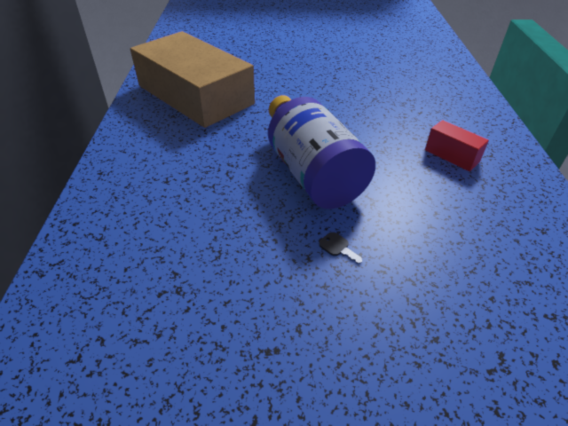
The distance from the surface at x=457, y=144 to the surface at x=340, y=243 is 18.5cm.
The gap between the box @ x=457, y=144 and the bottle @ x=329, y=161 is 10.3cm.
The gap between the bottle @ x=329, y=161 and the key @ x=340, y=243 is 2.9cm.
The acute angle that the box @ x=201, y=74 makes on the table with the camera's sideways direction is 45 deg.
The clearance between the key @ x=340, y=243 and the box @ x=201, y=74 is 22.3cm.
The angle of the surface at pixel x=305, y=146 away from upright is 43 deg.
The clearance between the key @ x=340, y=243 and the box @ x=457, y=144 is 17.6cm.
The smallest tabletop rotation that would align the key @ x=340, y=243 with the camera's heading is 47 deg.
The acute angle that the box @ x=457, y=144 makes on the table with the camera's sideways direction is 45 deg.
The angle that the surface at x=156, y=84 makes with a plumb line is 0 deg.
